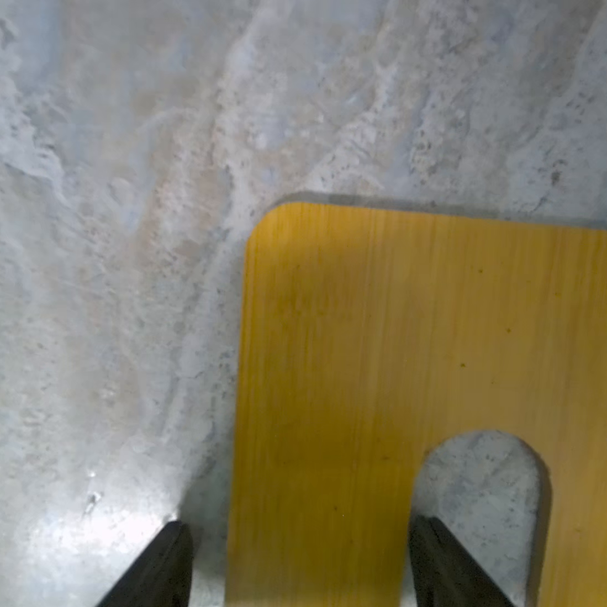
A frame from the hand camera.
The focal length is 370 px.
Question: Measure how far the flat yellow lid at (474, 321) is from the gripper's fingertips.
Answer: 68 mm

